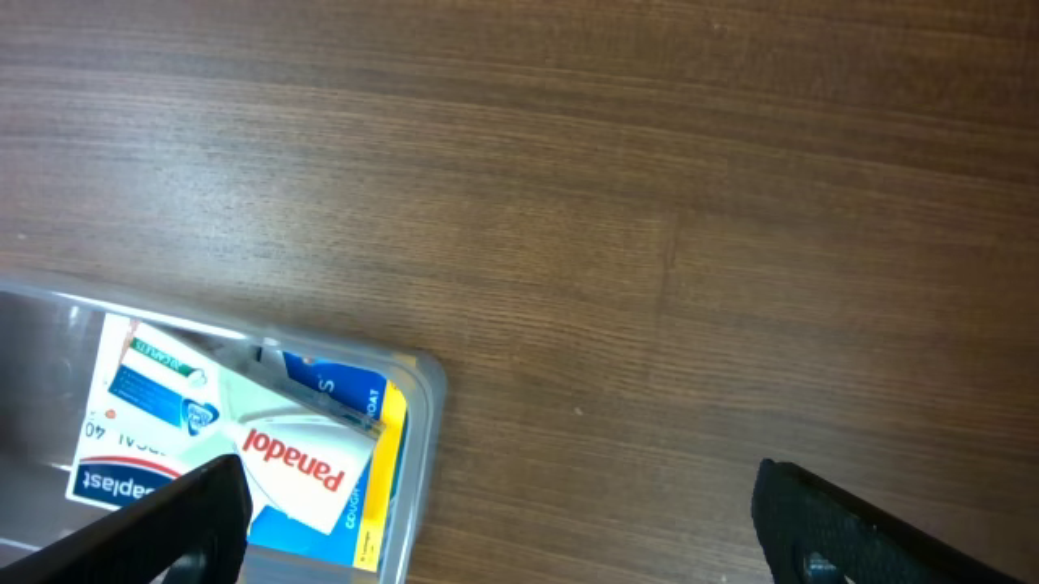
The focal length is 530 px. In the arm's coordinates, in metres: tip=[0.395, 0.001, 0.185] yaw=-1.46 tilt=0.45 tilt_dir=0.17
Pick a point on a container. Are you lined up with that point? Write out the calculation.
Container: at (56, 305)
Going straight down, the gripper lands at: (527, 360)
Error right in the image ≈ -0.280 m
Error up in the image ≈ 0.029 m
Image right, in the arm's axes = (cos(yaw), sin(yaw)) = (cos(-1.46), sin(-1.46)) = (0.111, -0.994)
Image up, in the arm's axes = (-sin(yaw), cos(yaw)) = (0.994, 0.111)
Move = error right × image right + error up × image up = -0.280 × (0.111, -0.994) + 0.029 × (0.994, 0.111) = (-0.002, 0.282) m
New position = tip + move = (0.395, 0.001) + (-0.002, 0.282) = (0.393, 0.283) m
Distance to move = √((-0.002)² + 0.282²) = 0.282 m
Lined up (within 0.02 m)? 0.282 ≥ 0.02, so no
